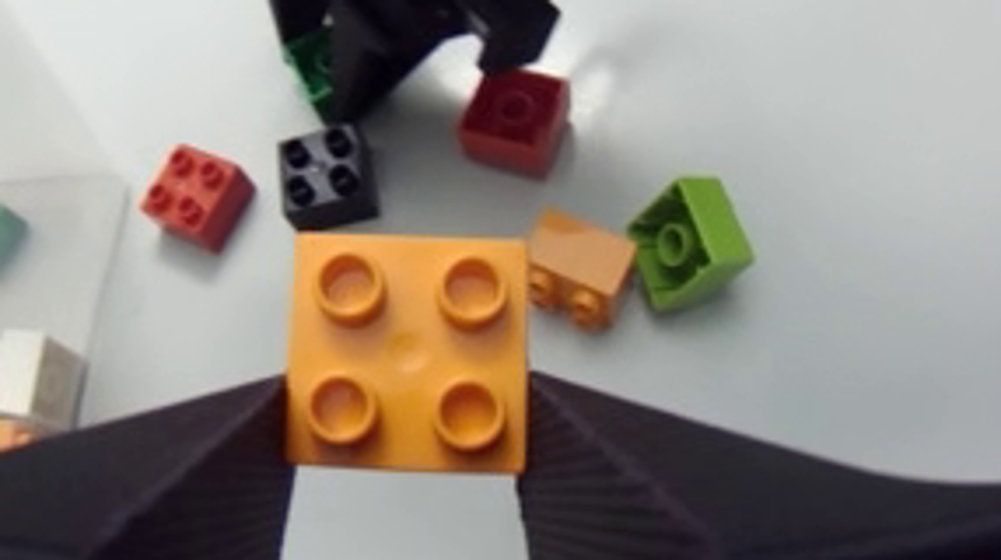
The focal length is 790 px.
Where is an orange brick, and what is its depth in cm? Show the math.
Pixel: (407, 351)
Endpoints: (289, 349), (527, 356)
Size in the image = √((527 − 289)² + (356 − 349)²) = 238 px
Actual size ≈ 2.9 cm
Distance from the camera = focal length × actual size ÷ size in the image = 790 × 2.9 ÷ 238 = 9.6 cm
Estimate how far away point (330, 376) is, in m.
0.09
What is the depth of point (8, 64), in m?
0.24
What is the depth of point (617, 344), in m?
0.25
